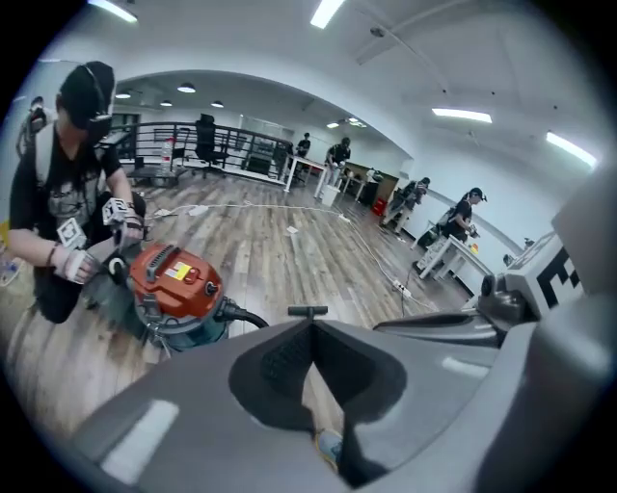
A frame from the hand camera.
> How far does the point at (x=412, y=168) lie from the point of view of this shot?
338.0 cm
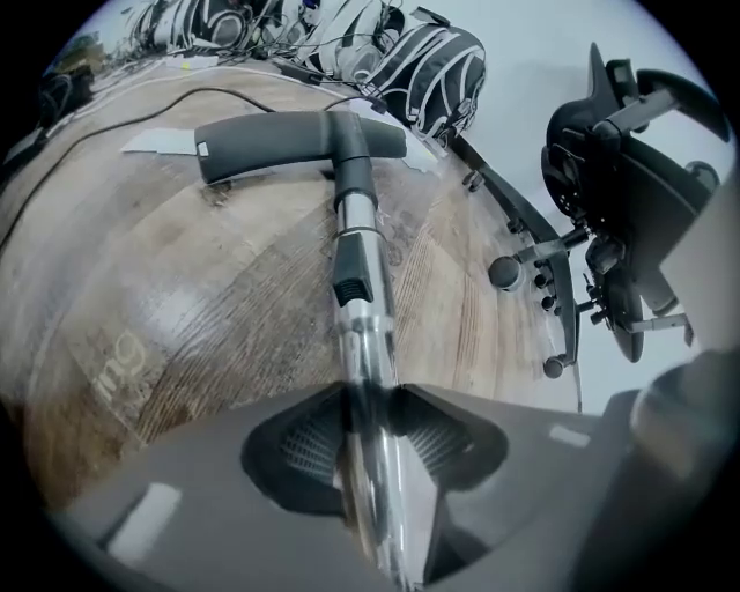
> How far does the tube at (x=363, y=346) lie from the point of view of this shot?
9.7 cm
